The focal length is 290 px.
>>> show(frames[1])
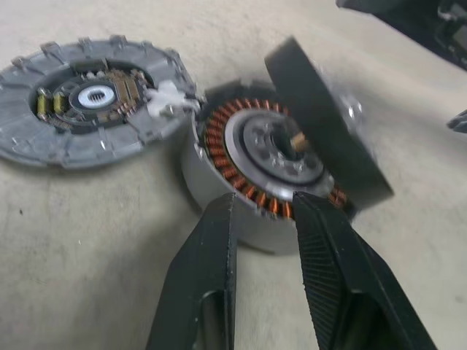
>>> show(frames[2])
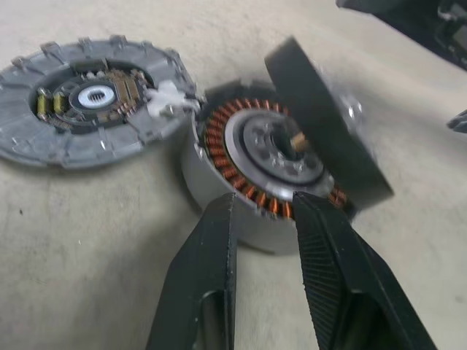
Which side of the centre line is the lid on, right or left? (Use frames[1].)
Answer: Right.
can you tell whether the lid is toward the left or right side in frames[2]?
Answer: Right.
